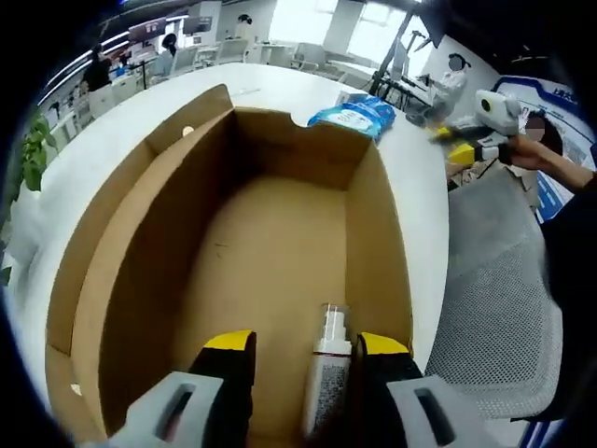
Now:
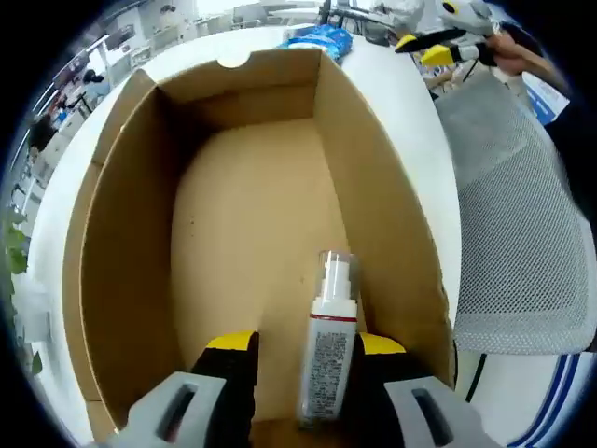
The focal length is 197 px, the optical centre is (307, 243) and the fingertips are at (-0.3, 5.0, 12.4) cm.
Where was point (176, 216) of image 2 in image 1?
[211, 233]
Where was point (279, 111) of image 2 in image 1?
[321, 176]
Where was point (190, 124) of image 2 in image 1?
[248, 156]
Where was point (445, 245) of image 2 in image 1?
[421, 323]
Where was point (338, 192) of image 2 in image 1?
[348, 262]
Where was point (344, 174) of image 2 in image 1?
[358, 251]
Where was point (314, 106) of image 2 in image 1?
[350, 183]
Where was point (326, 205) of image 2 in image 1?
[336, 270]
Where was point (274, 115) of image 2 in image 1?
[316, 178]
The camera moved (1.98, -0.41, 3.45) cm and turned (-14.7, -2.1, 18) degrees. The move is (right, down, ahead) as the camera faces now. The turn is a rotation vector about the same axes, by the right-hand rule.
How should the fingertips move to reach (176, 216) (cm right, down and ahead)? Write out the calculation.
In image 1: (211, 233)
Lens distortion: too large to triangulate
Depth by eye ≈ 14.7 cm
Right of the camera ≈ -11.7 cm
Down from the camera ≈ -2.4 cm
Offset = (right, down, depth) − fingertips = (-11.7, -2.4, 14.7) − (-0.3, 5.0, 12.4) = (-11.4, -7.4, 2.3) cm
Between the fingers? no
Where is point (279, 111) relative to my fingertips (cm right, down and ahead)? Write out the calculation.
In image 1: (321, 176)
Lens distortion: too large to triangulate
Depth by eye ≈ 17.0 cm
Right of the camera ≈ -2.9 cm
Down from the camera ≈ -13.7 cm
Offset = (right, down, depth) − fingertips = (-2.9, -13.7, 17.0) − (-0.3, 5.0, 12.4) = (-2.6, -18.7, 4.6) cm
Between the fingers? no
